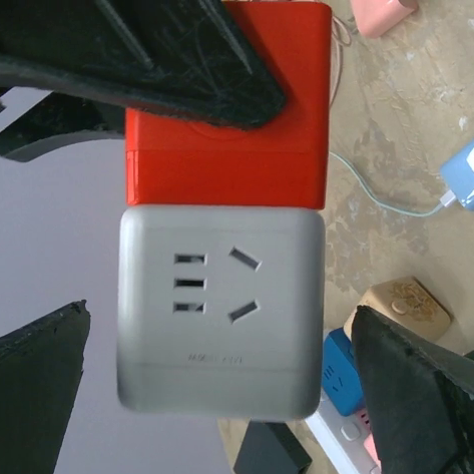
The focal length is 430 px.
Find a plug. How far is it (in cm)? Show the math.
Pixel: (220, 336)
Endpoints: (218, 416), (222, 206)
Size in pixels = √((222 − 218)² + (416 − 206)²) = 210 px
True size ≈ 5.5 cm
Distance from the camera = focal length × true size / size in pixels = 430 × 5.5 / 210 = 11.3 cm
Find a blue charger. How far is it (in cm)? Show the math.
Pixel: (342, 383)
Endpoints: (329, 332), (348, 415)
Size in pixels = √((348 − 329)² + (415 − 332)²) = 85 px
True size ≈ 7.8 cm
Distance from the camera = focal length × true size / size in pixels = 430 × 7.8 / 85 = 39.5 cm
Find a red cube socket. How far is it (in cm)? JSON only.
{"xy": [197, 164], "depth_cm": 12.1}
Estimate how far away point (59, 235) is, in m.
0.739
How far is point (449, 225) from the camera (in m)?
0.351
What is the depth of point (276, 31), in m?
0.119
